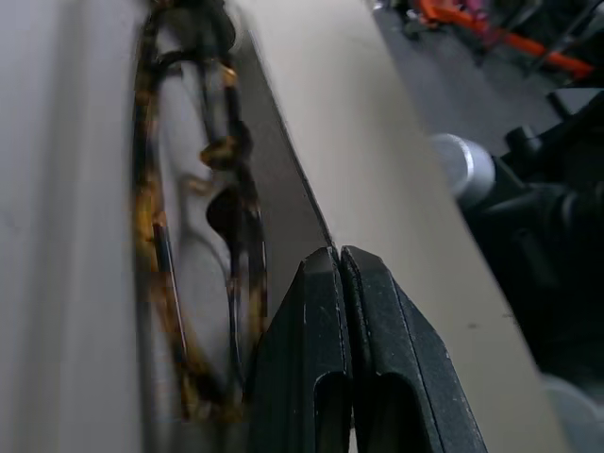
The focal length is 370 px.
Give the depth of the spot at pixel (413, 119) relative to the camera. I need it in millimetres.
The camera is 196 mm from the spot at pixel (413, 119).

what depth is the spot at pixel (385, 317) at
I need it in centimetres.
Around 6.8 cm.

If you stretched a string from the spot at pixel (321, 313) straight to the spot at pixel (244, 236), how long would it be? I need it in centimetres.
approx 5.5 cm

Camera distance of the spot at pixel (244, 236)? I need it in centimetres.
It's 11.7 cm away.

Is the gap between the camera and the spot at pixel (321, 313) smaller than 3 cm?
Nope.

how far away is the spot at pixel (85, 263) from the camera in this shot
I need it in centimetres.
About 10.4 cm.

